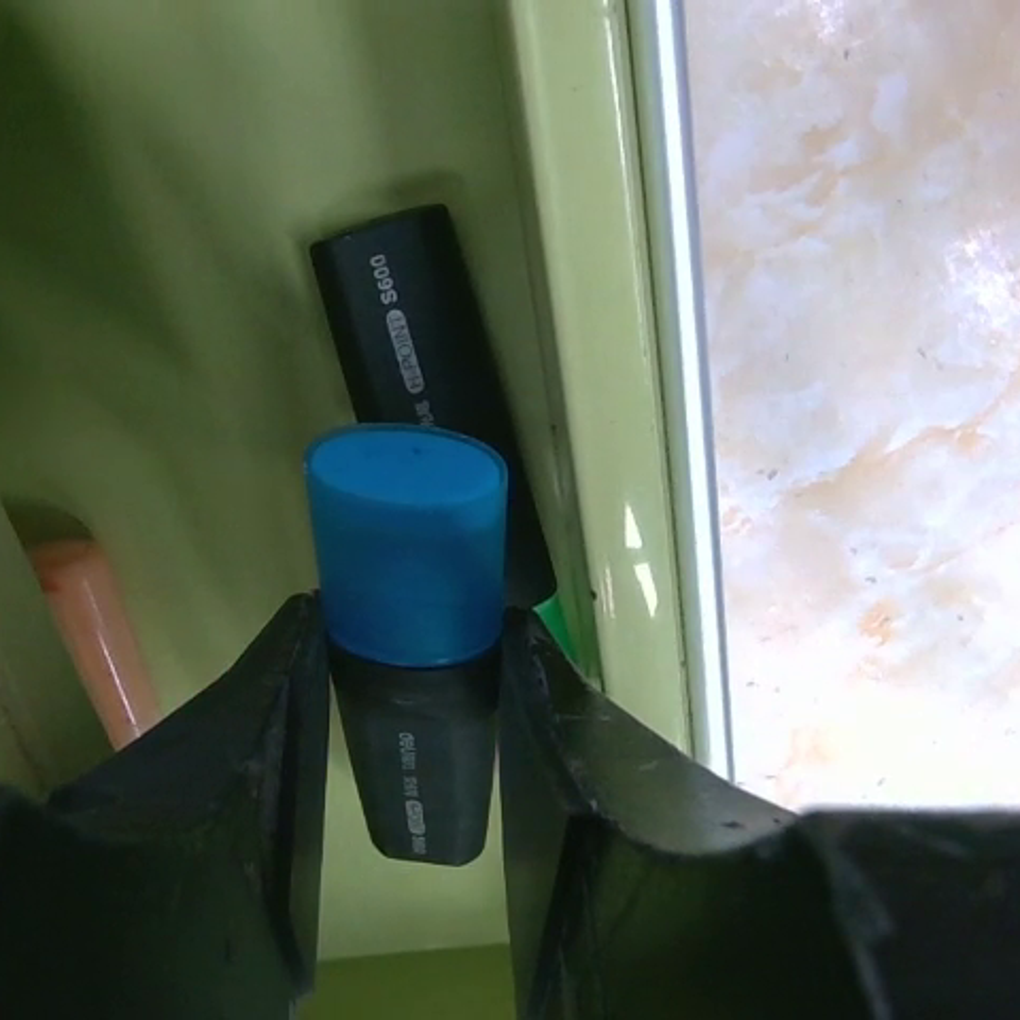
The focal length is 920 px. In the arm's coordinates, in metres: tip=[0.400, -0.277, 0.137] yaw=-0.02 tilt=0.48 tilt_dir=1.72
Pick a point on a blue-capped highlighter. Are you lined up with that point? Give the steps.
Blue-capped highlighter: at (406, 479)
Where the gripper would land: (412, 629)
Error right in the picture ≈ 0.001 m
Error up in the picture ≈ 0.034 m
Picture right, in the arm's axes = (cos(yaw), sin(yaw)) = (cos(-0.02), sin(-0.02)) = (1.000, -0.020)
Picture up, in the arm's axes = (-sin(yaw), cos(yaw)) = (0.020, 1.000)
Move = error right × picture right + error up × picture up = 0.001 × (1.000, -0.020) + 0.034 × (0.020, 1.000) = (0.002, 0.034) m
Goal = tip + move = (0.400, -0.277) + (0.002, 0.034) = (0.402, -0.243) m
Length of the move = √(0.002² + 0.034²) = 0.034 m
Lined up (within 0.02 m)? 0.034 ≥ 0.02, so no
